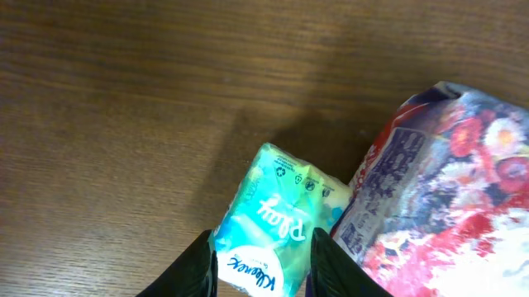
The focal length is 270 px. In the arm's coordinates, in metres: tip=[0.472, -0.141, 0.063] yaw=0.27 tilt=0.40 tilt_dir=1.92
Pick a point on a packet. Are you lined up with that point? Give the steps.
Packet: at (291, 200)
Spot straight below the gripper: (265, 215)
Error right in the image: about 0.012 m
Error up in the image: about 0.007 m
Image right, in the arm's axes = (cos(yaw), sin(yaw)) = (cos(0.27), sin(0.27)) = (0.964, 0.267)
Image up, in the arm's axes = (-sin(yaw), cos(yaw)) = (-0.267, 0.964)
Move = error right * image right + error up * image up = 0.012 * (0.964, 0.267) + 0.007 * (-0.267, 0.964) = (0.010, 0.010) m
Target = tip + move = (0.472, -0.141) + (0.010, 0.010) = (0.482, -0.131) m
Length of the move = sqrt(0.010^2 + 0.010^2) = 0.014 m
Lined up (within 0.02 m)? 0.014 < 0.02, so yes
